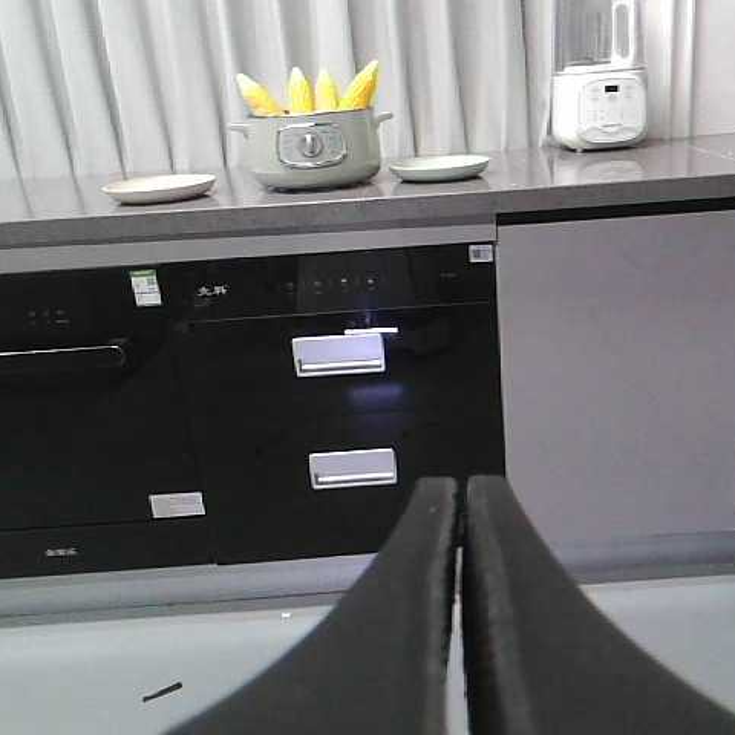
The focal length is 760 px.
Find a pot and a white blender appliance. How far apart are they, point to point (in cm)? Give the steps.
Pot: at (316, 149), depth ≈ 133.5 cm
White blender appliance: at (602, 75), depth ≈ 163.3 cm
Difference in the image plane ≈ 60.2 cm
Depth difference = 163.3 - 133.5 = 29.8 cm
Total distance = √(difference in the image plane² + depth difference²) = √(60.2² + 29.8²) = 67.2 cm
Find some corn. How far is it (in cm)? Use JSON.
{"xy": [261, 103], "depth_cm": 141.8}
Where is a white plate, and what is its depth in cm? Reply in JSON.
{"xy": [173, 187], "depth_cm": 135.0}
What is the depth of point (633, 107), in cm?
165.8
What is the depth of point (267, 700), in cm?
6.2
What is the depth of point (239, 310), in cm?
135.4
